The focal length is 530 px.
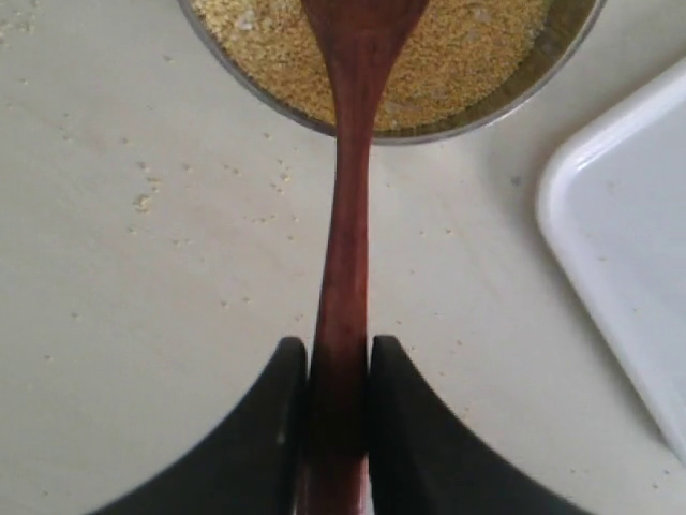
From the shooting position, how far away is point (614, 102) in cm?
23.4

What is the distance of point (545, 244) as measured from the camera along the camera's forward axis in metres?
0.24

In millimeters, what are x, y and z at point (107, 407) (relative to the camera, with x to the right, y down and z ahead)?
(-103, 76, 237)

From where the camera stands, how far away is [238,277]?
0.23 metres

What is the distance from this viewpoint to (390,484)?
8.3 centimetres

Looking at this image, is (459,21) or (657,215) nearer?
(459,21)

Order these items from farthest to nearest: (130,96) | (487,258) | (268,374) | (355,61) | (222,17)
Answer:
(487,258) > (130,96) > (222,17) > (355,61) > (268,374)

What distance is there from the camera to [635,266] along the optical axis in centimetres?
24.7

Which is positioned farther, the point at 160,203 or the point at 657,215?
the point at 657,215

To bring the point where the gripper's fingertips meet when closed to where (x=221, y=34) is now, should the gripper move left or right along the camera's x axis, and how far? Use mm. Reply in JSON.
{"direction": "left", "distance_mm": 37}

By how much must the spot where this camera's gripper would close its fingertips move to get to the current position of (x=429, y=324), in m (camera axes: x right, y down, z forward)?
(0.041, 0.009, 0.124)

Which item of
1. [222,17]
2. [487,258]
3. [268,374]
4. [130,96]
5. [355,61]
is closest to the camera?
[268,374]

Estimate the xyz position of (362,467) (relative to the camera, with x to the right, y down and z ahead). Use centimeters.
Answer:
(0.4, 4.3, 9.9)

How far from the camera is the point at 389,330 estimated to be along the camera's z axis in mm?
243

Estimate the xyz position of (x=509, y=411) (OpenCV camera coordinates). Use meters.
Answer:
(0.081, 0.085, 0.256)

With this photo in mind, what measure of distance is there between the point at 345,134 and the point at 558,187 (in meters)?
0.15

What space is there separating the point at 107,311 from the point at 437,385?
6.00 inches

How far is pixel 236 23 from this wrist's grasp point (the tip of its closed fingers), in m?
0.11

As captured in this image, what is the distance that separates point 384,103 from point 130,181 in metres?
0.11

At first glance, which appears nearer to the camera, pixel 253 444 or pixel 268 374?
pixel 253 444

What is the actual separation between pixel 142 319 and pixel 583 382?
0.682ft

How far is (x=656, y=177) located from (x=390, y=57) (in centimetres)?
17.6

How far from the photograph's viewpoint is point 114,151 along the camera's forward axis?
0.22 metres

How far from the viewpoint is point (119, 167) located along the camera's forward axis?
0.717 feet

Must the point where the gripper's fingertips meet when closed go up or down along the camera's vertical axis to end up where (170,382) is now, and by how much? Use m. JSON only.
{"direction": "down", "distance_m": 0.034}

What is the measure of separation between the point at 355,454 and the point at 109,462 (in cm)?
19.0

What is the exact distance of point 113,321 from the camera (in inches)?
9.06
